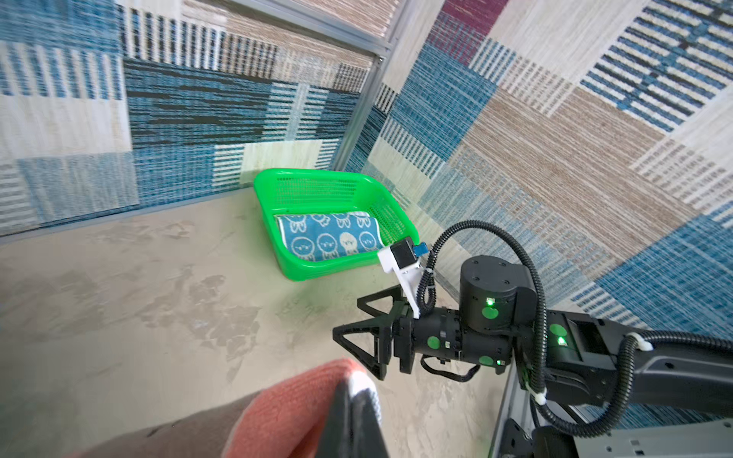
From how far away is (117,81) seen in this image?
14.70 inches

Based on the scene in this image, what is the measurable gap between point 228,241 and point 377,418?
52.2cm

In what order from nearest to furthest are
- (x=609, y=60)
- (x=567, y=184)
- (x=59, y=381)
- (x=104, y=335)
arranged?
(x=59, y=381) < (x=104, y=335) < (x=609, y=60) < (x=567, y=184)

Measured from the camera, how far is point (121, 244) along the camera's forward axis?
435 millimetres

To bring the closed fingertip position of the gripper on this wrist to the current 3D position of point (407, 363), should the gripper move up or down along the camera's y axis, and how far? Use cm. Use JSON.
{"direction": "down", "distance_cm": 11.0}

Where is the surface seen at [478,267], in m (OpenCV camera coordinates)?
(0.142, 0.049, 0.288)

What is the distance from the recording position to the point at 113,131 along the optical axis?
0.409 m

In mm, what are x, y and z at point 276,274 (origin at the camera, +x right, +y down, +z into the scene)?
(-154, 101, 521)

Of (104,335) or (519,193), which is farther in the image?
(519,193)

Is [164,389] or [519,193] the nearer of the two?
[164,389]

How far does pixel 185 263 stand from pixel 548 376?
1.769 feet

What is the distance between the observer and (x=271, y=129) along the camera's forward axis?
0.627m

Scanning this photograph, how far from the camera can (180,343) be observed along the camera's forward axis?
375mm

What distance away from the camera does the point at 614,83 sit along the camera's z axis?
0.454 meters

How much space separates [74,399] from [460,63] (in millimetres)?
848

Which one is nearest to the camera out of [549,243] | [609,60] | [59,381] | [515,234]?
[59,381]

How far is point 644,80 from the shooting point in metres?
0.432

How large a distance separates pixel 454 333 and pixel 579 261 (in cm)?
44.5

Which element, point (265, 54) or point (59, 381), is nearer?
point (59, 381)

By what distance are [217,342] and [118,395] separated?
0.117 meters

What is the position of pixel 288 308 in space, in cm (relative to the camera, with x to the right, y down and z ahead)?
(-11.9, 15.4, 48.1)

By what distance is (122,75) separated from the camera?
37.3cm

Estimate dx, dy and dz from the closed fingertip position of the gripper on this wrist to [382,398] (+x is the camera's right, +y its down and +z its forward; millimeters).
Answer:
(53, 237, 350)

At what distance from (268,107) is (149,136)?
0.236m

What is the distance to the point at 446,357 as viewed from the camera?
1.031ft

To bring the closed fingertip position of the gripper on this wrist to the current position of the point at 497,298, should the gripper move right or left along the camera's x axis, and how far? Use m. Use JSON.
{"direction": "right", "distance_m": 0.147}

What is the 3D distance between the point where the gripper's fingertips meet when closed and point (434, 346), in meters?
0.259
